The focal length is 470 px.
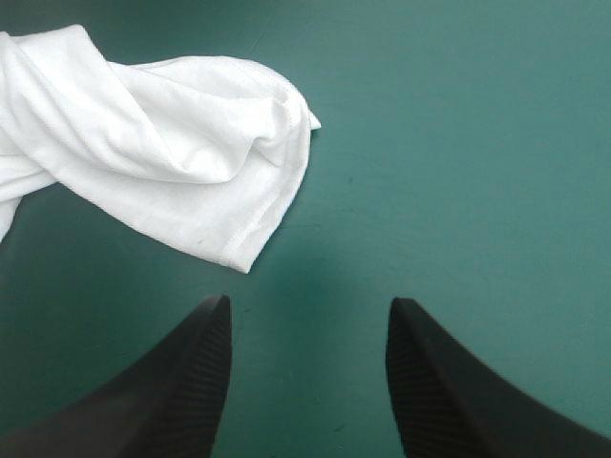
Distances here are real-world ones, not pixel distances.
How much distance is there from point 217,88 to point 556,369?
27.7cm

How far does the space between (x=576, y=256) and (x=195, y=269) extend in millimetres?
244

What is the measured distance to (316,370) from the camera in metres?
0.30

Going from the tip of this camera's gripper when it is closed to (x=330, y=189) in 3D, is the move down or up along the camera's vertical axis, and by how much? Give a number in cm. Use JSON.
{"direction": "up", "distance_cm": 4.4}

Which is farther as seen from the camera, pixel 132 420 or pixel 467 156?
pixel 467 156

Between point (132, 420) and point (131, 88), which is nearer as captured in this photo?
point (132, 420)

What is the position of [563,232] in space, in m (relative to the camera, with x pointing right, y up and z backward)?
(0.167, -0.016, -0.307)

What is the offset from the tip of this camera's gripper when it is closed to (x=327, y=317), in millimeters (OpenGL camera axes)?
(14, -38, -178)

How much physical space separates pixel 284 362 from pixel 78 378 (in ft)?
0.41

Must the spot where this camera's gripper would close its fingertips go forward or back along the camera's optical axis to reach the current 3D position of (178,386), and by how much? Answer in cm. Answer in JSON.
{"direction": "back", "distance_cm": 4.5}

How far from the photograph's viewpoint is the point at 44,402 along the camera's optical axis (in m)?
0.29

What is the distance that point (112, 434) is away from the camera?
6.3 cm

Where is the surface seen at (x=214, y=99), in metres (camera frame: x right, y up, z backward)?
(-0.053, 0.063, -0.278)

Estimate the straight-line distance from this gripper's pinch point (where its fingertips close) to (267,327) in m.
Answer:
0.18

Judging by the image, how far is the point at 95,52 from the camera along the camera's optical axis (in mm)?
280

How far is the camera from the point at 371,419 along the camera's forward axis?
295 millimetres

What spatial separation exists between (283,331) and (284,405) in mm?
45

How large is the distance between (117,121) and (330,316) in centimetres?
17.6

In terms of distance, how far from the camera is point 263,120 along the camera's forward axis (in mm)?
287

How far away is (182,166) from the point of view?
11.11 inches

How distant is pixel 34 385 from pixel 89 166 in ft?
0.45

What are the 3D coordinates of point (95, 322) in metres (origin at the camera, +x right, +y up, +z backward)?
(-0.130, -0.072, -0.296)

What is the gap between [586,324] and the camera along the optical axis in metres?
0.30

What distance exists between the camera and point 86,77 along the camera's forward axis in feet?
0.92
